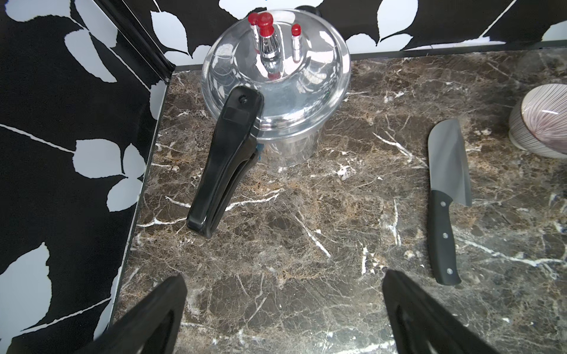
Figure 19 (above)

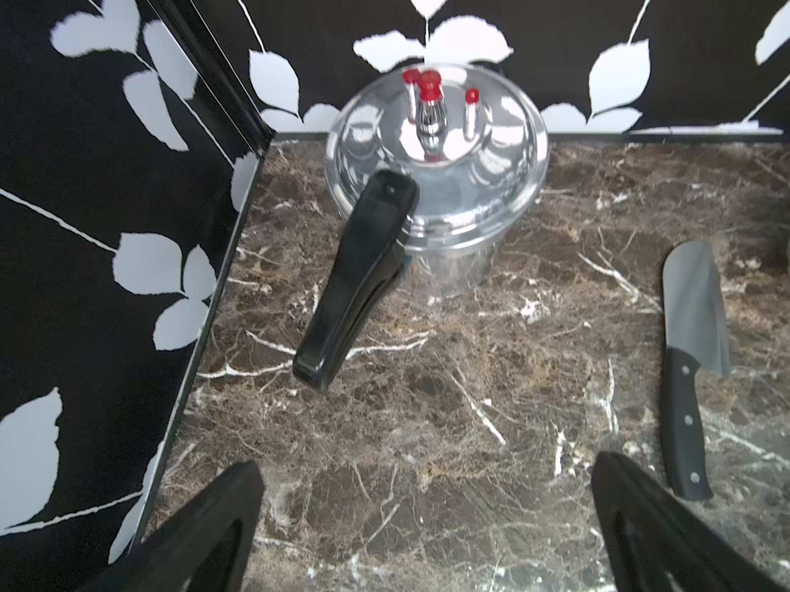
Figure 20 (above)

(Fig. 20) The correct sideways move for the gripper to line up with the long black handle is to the right.
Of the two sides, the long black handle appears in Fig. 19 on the right.
